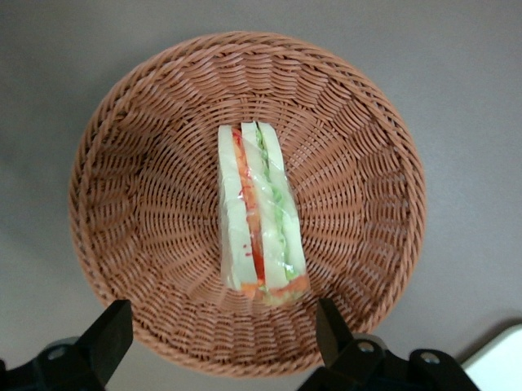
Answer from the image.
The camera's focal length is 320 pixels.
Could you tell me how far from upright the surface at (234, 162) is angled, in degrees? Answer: 41
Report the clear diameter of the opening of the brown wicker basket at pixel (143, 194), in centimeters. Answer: 27.3
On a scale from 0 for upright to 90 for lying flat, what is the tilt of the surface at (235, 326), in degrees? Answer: 32
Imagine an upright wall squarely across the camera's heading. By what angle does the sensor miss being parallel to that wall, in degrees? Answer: 77
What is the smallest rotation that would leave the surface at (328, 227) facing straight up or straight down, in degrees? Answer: 9
